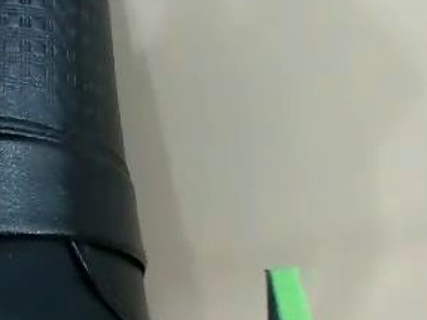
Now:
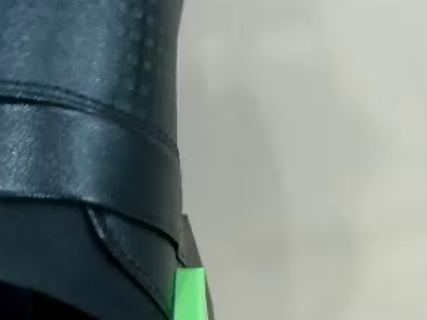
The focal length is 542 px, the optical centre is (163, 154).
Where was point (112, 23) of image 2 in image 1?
moved
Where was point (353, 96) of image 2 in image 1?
[347, 35]
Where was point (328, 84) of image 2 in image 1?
[307, 13]
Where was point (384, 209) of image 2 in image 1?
[377, 211]
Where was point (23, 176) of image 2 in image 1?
moved
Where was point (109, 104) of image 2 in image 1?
moved
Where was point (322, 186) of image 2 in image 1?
[285, 176]
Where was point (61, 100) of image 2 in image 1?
moved
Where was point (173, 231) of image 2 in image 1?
on the gripper
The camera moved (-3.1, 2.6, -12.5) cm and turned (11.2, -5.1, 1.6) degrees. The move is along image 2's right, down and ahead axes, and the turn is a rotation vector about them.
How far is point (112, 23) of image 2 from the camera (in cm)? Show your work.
In image 1: it moved, so can't triangulate
Depth ≈ 10.9 cm
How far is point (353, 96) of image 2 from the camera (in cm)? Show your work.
In image 1: (347, 35)
Lens distortion: too large to triangulate
Depth ≈ 30.6 cm
